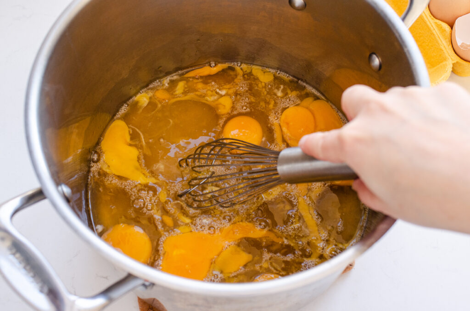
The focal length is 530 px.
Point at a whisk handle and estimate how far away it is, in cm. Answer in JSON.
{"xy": [310, 169], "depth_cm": 39.0}
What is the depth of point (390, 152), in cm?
33.2
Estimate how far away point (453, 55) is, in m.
0.56
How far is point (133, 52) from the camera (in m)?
0.53
